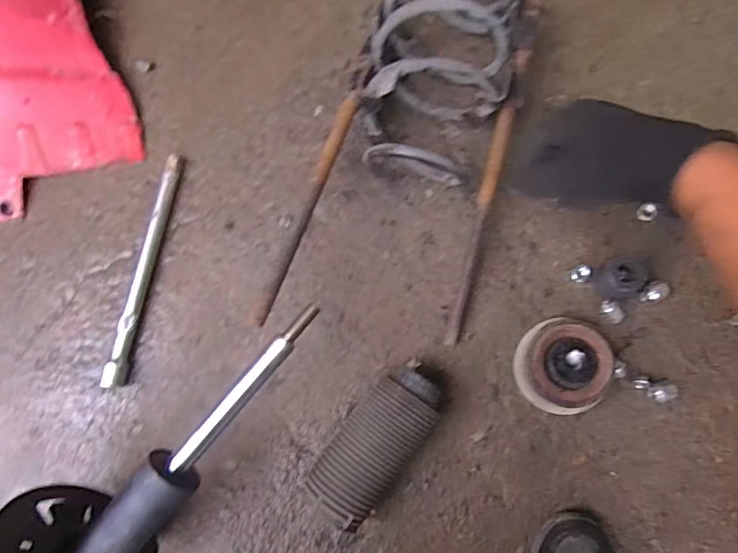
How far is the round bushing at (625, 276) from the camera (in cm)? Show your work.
Opposite edges: (592, 278), (651, 278)
True size ~ 6.3 cm
Size in pixels = 651 - 592 = 59 px
Focal length ~ 500 px
Depth = focal length * true size / size in pixels = 500 * 6.3 / 59 = 53.4 cm
